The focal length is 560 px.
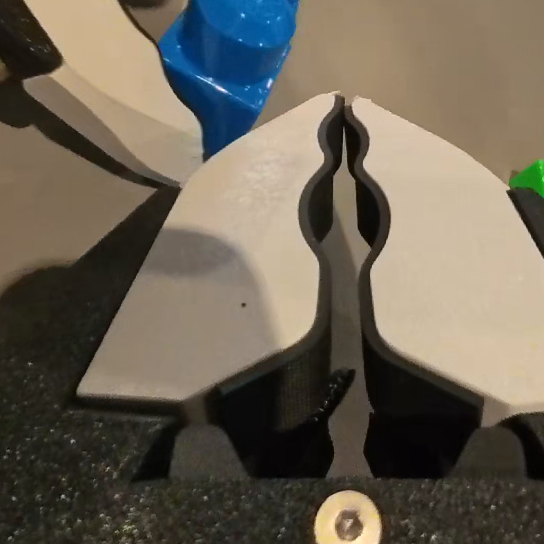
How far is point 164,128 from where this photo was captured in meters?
0.14

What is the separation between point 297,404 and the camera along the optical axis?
7.7 cm

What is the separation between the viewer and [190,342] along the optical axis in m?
0.07

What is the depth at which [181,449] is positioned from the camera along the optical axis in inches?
2.54

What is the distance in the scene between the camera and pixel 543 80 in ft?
0.90
